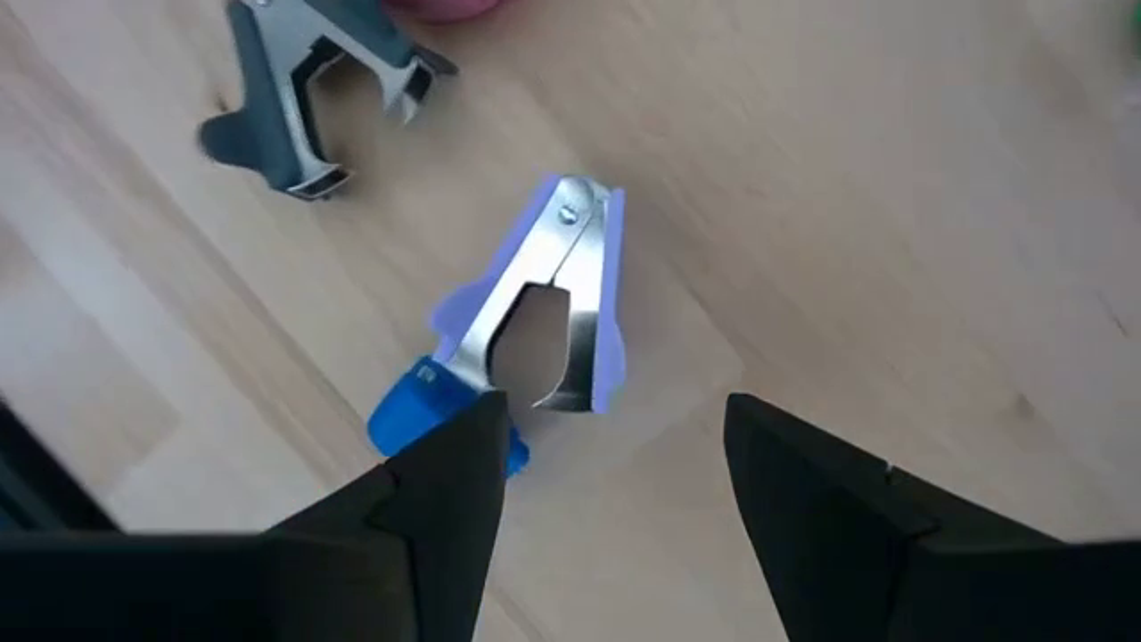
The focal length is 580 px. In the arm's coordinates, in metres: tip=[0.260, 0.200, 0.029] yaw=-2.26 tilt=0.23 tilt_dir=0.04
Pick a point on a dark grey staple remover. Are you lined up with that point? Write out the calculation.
Dark grey staple remover: pixel (264, 111)
Where the gripper would land: (633, 360)
Gap right in the image ≈ -0.084 m
Gap up in the image ≈ 0.061 m
Image right, in the arm's axes = (cos(yaw), sin(yaw)) = (cos(-2.26), sin(-2.26)) = (-0.636, -0.772)
Image up, in the arm's axes = (-sin(yaw), cos(yaw)) = (0.772, -0.636)
Move = gap right · image right + gap up · image up = -0.084 · (-0.636, -0.772) + 0.061 · (0.772, -0.636) = (0.101, 0.026) m
Goal = tip + move = (0.260, 0.200) + (0.101, 0.026) = (0.361, 0.226) m
Length of the move = √(0.101² + 0.026²) = 0.104 m
Lined up (within 0.02 m)? 0.104 ≥ 0.02, so no
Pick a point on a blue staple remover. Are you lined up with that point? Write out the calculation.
Blue staple remover: pixel (533, 321)
Where the gripper would land: (633, 360)
Gap right in the image ≈ -0.026 m
Gap up in the image ≈ 0.010 m
Image right, in the arm's axes = (cos(yaw), sin(yaw)) = (cos(-2.26), sin(-2.26)) = (-0.636, -0.772)
Image up, in the arm's axes = (-sin(yaw), cos(yaw)) = (0.772, -0.636)
Move = gap right · image right + gap up · image up = -0.026 · (-0.636, -0.772) + 0.010 · (0.772, -0.636) = (0.024, 0.014) m
Goal = tip + move = (0.260, 0.200) + (0.024, 0.014) = (0.284, 0.214) m
Length of the move = √(0.024² + 0.014²) = 0.028 m
Lined up (within 0.02 m)? 0.028 ≥ 0.02, so no
